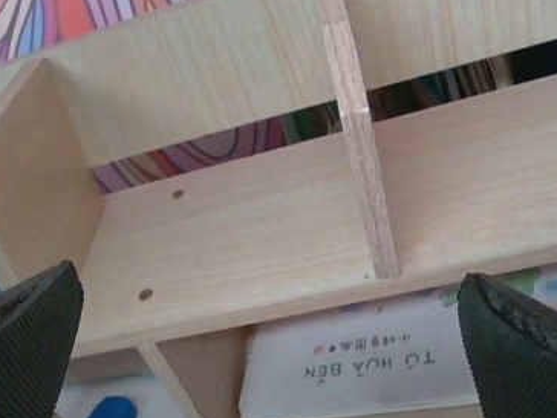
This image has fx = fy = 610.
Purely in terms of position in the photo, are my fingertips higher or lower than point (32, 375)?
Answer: Higher
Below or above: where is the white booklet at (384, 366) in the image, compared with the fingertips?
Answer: Below
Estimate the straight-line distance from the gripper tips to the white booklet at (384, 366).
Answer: Roughly 9.9 inches
